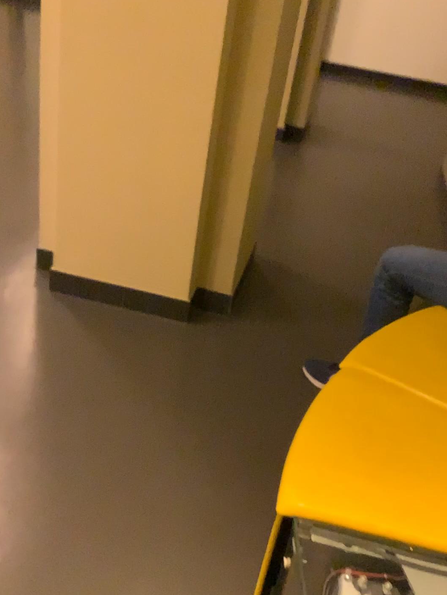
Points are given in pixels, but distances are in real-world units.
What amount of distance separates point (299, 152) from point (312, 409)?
3417 mm

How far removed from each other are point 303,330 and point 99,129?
1066 mm

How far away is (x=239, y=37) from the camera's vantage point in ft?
7.12

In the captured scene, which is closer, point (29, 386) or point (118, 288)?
point (29, 386)

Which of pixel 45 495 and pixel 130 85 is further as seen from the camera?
pixel 130 85

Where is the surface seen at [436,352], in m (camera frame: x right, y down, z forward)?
(0.53, 0.14, 1.68)

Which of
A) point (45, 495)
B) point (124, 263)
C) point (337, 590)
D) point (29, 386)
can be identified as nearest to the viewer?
point (337, 590)

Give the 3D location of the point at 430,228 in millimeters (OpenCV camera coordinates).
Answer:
(1120, -376, 3706)

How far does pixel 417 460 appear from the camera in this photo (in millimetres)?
1321

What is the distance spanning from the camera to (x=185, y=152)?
2.27 metres

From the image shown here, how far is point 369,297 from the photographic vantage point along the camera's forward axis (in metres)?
2.09

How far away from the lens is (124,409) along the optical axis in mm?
2098

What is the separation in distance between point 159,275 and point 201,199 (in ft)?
1.11

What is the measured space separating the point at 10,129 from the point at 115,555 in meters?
3.16

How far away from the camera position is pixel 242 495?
187 cm

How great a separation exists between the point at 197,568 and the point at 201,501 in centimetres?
21

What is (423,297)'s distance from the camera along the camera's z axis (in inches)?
79.4

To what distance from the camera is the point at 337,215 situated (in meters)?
3.75

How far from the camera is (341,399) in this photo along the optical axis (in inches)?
57.9

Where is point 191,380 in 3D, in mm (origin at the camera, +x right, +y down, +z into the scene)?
(-107, 278, 2272)

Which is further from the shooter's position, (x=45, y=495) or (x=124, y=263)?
(x=124, y=263)

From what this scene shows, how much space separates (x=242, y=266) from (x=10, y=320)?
90 cm

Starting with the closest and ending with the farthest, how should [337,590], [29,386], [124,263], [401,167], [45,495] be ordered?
1. [337,590]
2. [45,495]
3. [29,386]
4. [124,263]
5. [401,167]
